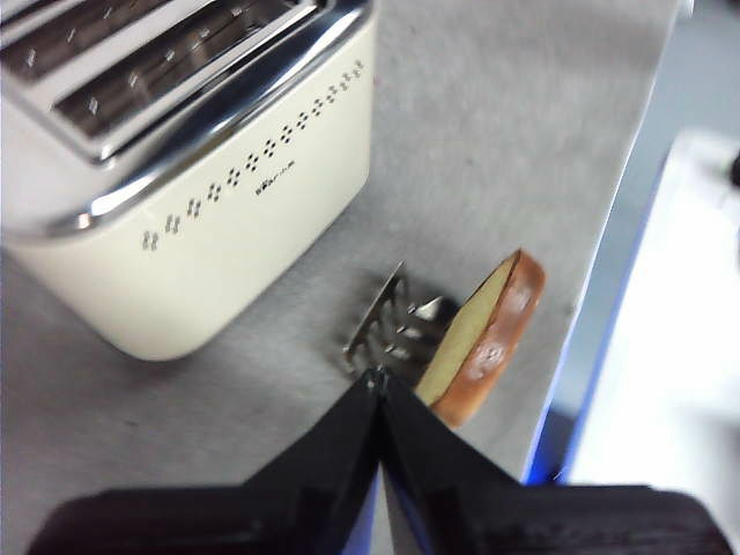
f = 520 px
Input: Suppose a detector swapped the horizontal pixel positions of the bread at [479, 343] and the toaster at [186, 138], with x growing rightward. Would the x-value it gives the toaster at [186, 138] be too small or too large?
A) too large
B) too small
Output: A) too large
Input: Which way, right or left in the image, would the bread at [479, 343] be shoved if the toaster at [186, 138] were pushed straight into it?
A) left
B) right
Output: B) right
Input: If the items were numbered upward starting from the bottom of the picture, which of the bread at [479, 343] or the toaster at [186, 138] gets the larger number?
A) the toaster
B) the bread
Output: A) the toaster
